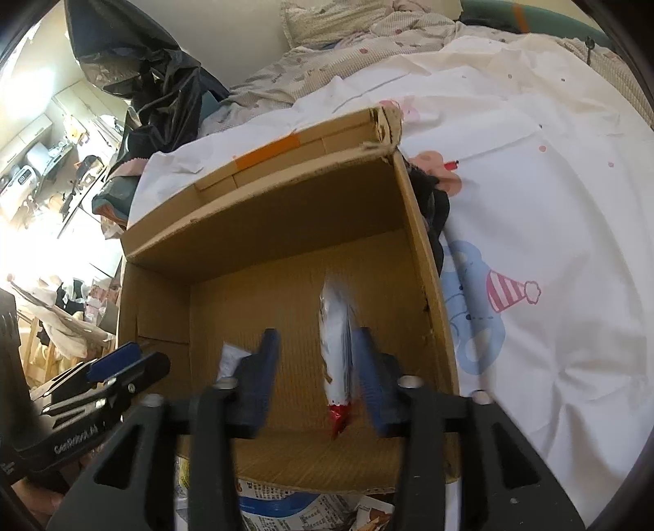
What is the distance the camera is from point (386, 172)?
14.5 centimetres

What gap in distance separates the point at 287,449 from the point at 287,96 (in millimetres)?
830

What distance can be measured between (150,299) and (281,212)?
0.615ft

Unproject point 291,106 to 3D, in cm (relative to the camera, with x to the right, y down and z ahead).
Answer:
(-7.6, -50.2, 64.2)

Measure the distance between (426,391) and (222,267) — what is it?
0.242 m

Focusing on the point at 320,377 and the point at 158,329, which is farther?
the point at 158,329

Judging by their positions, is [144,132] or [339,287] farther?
[144,132]

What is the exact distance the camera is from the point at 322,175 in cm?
14.7

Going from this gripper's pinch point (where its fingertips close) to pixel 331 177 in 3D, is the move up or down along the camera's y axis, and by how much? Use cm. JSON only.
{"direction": "up", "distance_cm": 9.5}

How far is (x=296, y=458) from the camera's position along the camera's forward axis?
0.138m

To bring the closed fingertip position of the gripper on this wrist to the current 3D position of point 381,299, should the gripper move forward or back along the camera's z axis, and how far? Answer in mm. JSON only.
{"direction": "forward", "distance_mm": 79}

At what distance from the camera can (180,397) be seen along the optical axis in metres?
0.237

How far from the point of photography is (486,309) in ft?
0.543

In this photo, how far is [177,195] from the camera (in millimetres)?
312

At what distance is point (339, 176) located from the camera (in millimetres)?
149

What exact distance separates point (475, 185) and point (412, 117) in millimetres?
177

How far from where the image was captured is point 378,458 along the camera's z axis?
0.122 meters

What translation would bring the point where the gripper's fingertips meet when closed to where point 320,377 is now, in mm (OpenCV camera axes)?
(2, 55, 77)

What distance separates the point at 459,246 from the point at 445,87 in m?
0.350

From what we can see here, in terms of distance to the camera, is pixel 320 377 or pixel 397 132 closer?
pixel 397 132

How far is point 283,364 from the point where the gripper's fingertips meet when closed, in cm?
11.1

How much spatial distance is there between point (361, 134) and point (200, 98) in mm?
604

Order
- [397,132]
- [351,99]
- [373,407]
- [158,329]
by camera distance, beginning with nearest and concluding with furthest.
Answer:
[373,407], [397,132], [158,329], [351,99]

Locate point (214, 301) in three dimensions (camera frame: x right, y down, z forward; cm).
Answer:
(-12.1, 3.5, 27.9)

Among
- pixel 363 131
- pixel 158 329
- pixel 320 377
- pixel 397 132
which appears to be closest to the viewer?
pixel 397 132

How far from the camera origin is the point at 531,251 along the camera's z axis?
0.161 m

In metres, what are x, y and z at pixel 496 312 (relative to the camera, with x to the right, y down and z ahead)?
(0.141, 0.032, 0.159)
